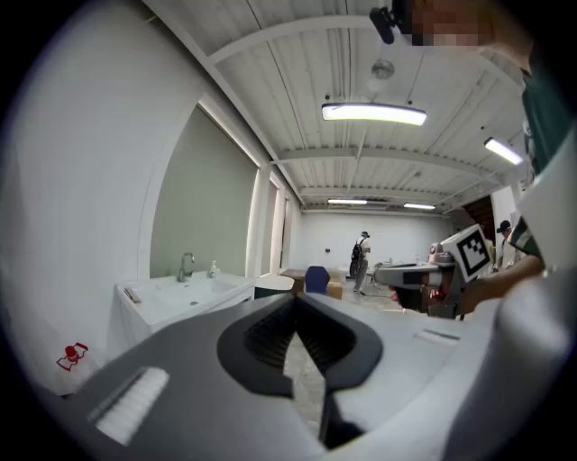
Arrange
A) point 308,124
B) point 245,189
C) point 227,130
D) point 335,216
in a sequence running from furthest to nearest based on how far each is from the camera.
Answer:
point 335,216, point 245,189, point 308,124, point 227,130

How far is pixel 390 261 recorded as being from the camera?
12.964ft

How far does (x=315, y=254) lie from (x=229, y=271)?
3.339m

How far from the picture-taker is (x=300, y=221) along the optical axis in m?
4.910

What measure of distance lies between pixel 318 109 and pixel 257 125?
85.1 cm

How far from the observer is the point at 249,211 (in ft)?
7.487

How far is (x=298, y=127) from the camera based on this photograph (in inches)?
70.75

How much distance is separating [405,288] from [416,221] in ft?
19.092

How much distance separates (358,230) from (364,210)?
71.6 centimetres

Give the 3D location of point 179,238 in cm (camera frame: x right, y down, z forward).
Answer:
(-104.6, 8.1, 108.7)

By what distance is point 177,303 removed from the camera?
65.9cm

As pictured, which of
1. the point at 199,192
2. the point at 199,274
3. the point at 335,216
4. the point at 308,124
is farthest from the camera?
the point at 335,216

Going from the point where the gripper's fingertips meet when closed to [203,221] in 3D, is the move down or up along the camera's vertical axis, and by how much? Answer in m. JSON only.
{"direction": "up", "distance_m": 0.139}

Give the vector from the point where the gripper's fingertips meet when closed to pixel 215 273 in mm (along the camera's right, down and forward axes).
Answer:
(-759, 384, 1118)

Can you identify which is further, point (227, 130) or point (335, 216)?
point (335, 216)

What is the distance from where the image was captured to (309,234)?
15.730ft

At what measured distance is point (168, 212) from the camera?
960 millimetres

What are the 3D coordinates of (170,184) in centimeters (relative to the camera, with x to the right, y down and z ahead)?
(-106.3, -40.7, 95.3)

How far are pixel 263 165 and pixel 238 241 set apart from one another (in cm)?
147.6

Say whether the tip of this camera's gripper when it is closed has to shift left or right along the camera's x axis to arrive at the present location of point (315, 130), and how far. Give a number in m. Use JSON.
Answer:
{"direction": "right", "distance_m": 0.376}

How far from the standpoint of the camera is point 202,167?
4.164 feet

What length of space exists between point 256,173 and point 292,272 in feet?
7.221

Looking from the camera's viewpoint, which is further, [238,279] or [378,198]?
[378,198]

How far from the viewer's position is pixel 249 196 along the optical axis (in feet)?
7.368

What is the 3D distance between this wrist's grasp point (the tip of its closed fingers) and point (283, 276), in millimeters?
2575

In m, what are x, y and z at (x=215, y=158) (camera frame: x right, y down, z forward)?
(-0.908, -0.867, 1.439)

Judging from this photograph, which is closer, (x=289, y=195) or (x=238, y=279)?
(x=238, y=279)
